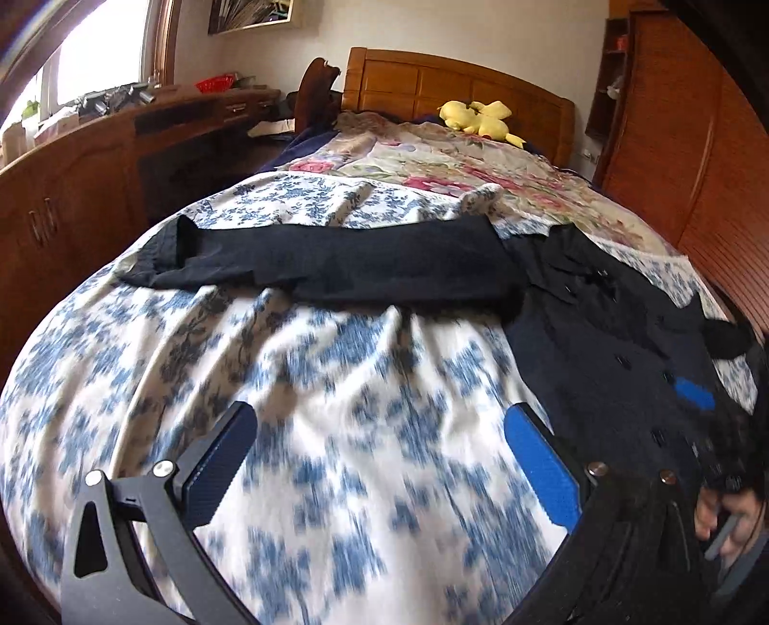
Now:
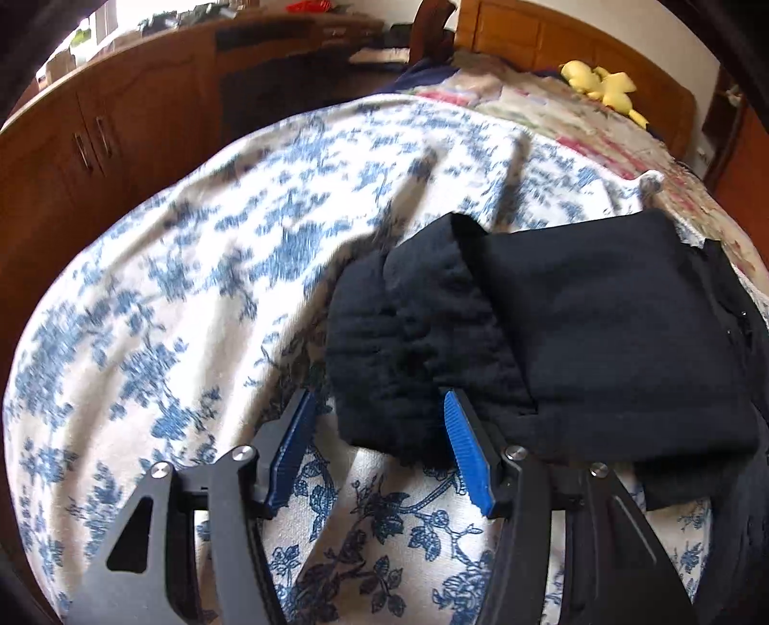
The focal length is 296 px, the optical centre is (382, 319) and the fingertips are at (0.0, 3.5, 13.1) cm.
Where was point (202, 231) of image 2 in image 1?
[134, 288]
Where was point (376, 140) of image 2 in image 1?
[244, 216]
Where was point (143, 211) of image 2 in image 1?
[96, 278]
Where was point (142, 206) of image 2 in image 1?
[95, 274]
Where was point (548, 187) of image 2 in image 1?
[366, 224]
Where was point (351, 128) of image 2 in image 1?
[229, 208]
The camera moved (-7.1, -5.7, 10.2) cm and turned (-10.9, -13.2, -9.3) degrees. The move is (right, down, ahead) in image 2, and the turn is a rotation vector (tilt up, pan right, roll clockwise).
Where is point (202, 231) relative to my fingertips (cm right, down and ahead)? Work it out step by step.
Match in image 1: (134, 288)
Lens distortion: too large to triangulate
Depth by eye ≈ 14.3 cm
Right of the camera ≈ -10.5 cm
Down from the camera ≈ -5.1 cm
Offset = (right, down, depth) - fingertips = (-10.5, -5.1, 14.3) - (0.0, 3.5, 13.1) = (-10.5, -8.6, 1.2) cm
Between the fingers? no
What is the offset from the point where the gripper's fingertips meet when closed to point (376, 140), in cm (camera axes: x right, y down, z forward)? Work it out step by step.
Match in image 1: (244, 216)
Lens distortion: too large to triangulate
Depth by eye ≈ 23.3 cm
Right of the camera ≈ -0.6 cm
Down from the camera ≈ -16.2 cm
Offset = (right, down, depth) - fingertips = (-0.6, -16.2, 23.3) - (0.0, 3.5, 13.1) = (-0.6, -19.7, 10.2) cm
Between the fingers? no
